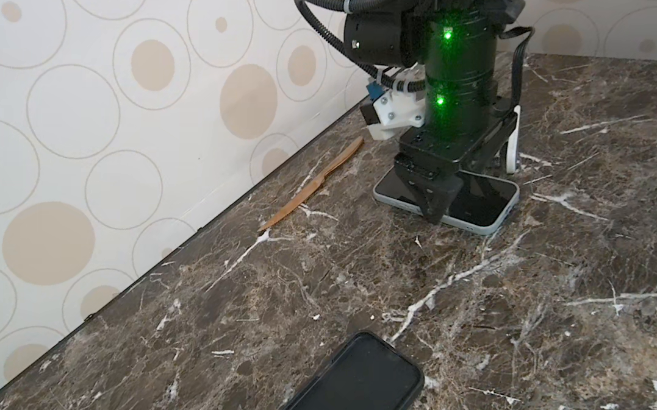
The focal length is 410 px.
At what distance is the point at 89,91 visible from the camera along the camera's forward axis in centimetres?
46.1

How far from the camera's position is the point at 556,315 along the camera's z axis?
1.210 ft

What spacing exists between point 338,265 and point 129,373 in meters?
0.26

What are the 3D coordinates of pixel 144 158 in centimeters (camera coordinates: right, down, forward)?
(-25.2, -5.9, 53.0)

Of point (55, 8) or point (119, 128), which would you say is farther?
point (119, 128)

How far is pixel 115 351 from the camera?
17.54 inches

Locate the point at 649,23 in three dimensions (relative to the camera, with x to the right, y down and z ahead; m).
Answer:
(0.438, -0.235, 0.650)

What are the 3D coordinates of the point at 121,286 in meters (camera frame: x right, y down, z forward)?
(-0.300, 0.110, 0.551)

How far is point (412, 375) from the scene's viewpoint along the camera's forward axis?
0.35m

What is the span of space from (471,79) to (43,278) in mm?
527

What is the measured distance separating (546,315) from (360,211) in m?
0.22

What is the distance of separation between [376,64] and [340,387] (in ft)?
0.91

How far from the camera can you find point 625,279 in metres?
0.38

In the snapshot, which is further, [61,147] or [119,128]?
[119,128]

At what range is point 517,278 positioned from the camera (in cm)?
40.3

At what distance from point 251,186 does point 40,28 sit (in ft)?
1.14

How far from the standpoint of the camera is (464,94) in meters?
0.37

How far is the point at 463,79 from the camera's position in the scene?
363 mm

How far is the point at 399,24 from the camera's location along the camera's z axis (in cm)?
36.0

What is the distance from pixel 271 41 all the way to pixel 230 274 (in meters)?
0.34

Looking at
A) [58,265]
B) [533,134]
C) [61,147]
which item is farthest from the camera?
[533,134]

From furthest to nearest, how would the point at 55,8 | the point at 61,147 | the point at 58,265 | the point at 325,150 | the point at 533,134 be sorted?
the point at 325,150 > the point at 533,134 > the point at 58,265 > the point at 61,147 > the point at 55,8

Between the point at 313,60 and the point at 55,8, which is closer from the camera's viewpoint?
the point at 55,8
